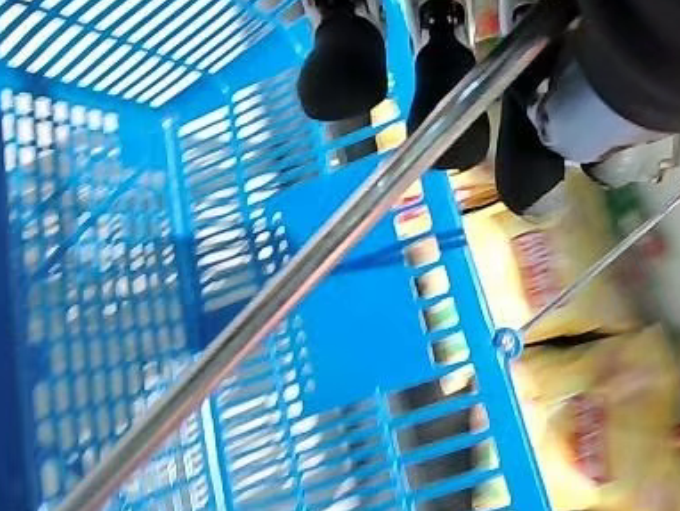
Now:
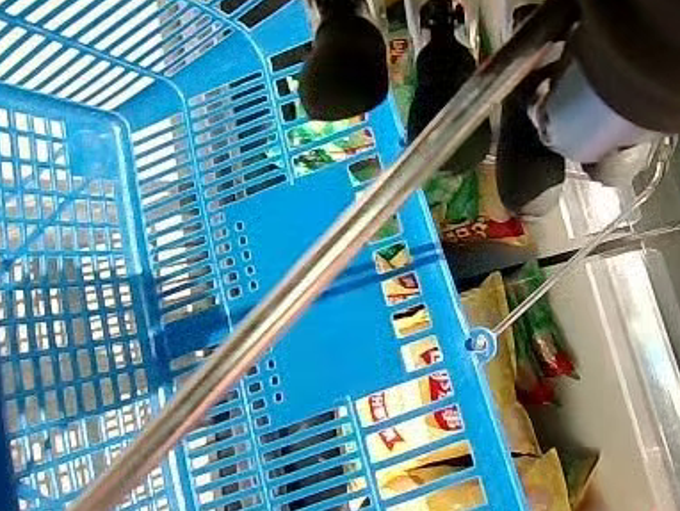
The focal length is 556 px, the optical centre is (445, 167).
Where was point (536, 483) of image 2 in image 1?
[632, 359]
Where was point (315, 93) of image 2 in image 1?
on the gripper
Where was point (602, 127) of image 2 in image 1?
on the gripper
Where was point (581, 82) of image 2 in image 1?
on the gripper
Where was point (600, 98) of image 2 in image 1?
on the gripper
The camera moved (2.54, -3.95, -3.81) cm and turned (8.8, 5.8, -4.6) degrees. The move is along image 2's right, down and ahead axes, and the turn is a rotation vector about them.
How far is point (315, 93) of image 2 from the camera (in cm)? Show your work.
Match in image 1: it moves with the camera, so can't triangulate
Estimated depth ≈ 11.3 cm
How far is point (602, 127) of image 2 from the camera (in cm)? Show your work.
Match in image 1: it moves with the camera, so can't triangulate
Estimated depth ≈ 8.7 cm
